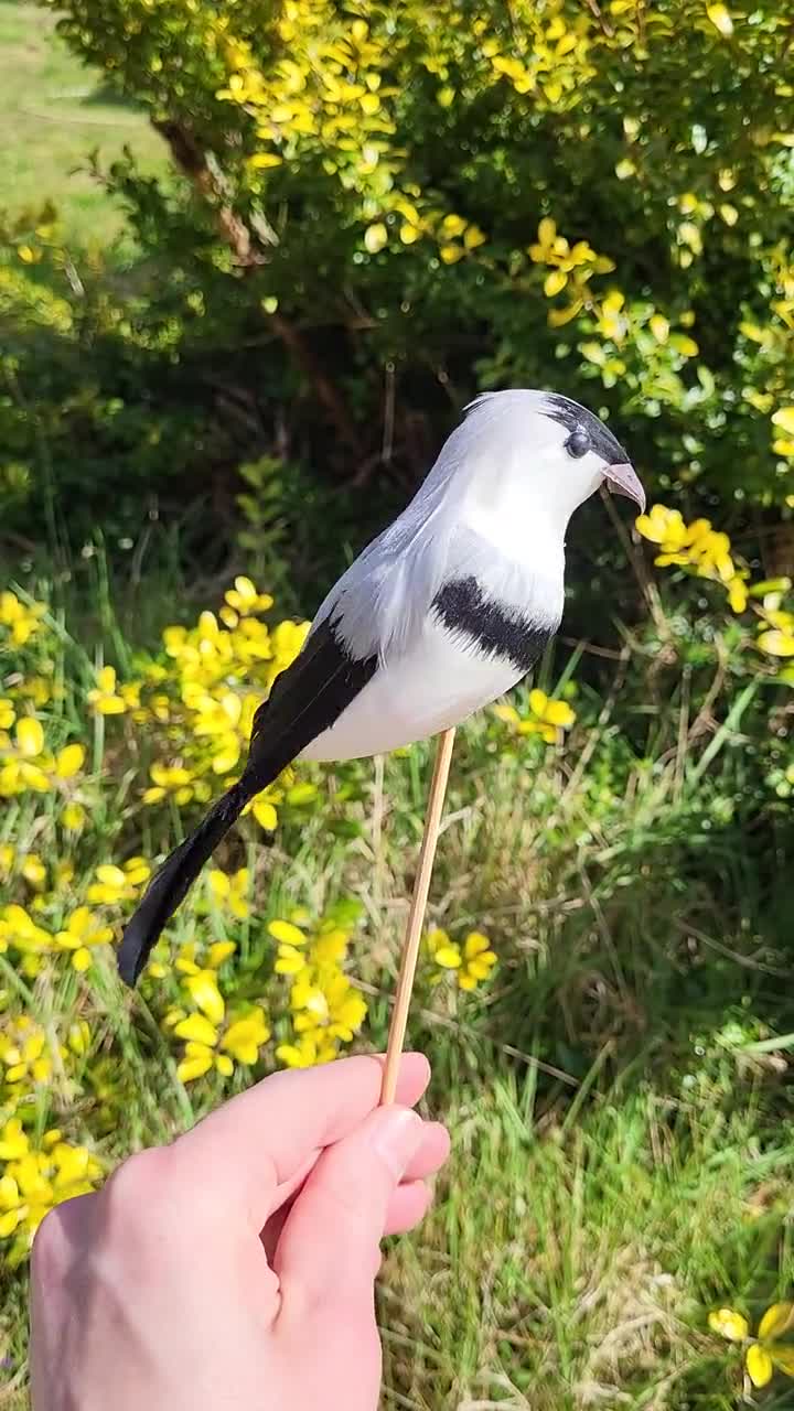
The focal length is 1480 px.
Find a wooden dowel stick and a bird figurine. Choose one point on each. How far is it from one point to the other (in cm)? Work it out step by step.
Wooden dowel stick: pixel (417, 916), depth ≈ 36.9 cm
Bird figurine: pixel (424, 614), depth ≈ 33.2 cm
Difference in the image plane ≈ 7.3 cm
Depth difference = 36.9 - 33.2 = 3.7 cm
Distance = sqrt(difference in the image plane^2 + depth difference^2) = sqrt(7.3^2 + 3.7^2) = 8.2 cm
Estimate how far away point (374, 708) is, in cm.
34.2
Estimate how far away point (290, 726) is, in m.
0.358
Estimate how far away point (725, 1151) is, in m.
0.546
